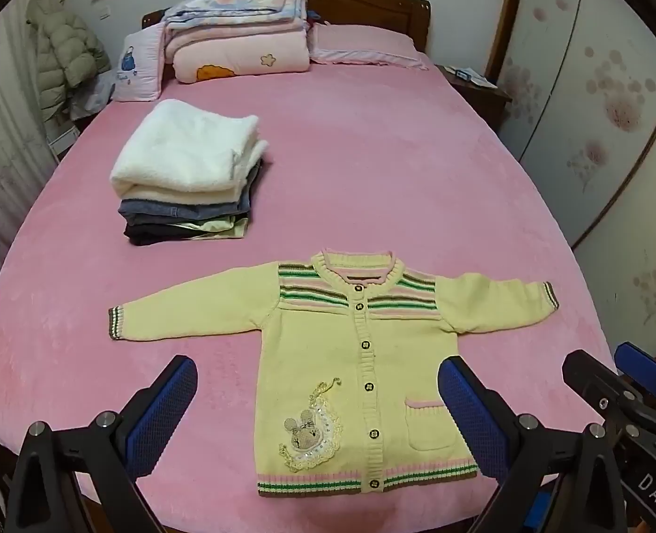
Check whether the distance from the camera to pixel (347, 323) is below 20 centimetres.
No
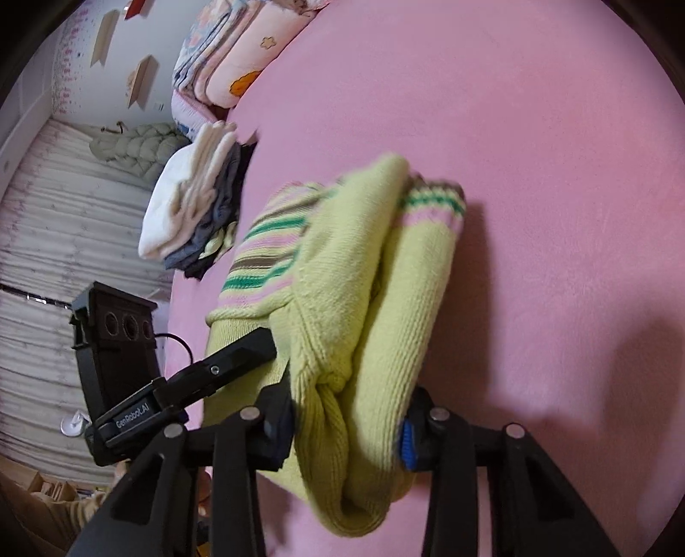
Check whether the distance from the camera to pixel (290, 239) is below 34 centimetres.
Yes
